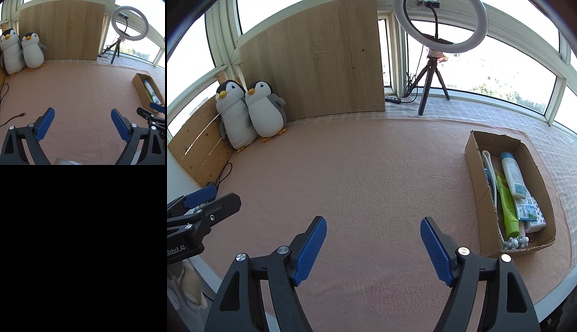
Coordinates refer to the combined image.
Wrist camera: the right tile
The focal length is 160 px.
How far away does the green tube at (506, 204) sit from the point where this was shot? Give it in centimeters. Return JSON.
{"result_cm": 21.3}

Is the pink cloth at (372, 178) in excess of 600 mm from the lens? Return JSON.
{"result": false}

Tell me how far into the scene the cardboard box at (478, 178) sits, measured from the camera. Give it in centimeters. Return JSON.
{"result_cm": 24.9}

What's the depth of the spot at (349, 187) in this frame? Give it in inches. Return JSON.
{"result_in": 12.3}

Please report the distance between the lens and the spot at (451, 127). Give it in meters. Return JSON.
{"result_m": 0.399}

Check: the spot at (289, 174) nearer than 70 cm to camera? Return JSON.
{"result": true}

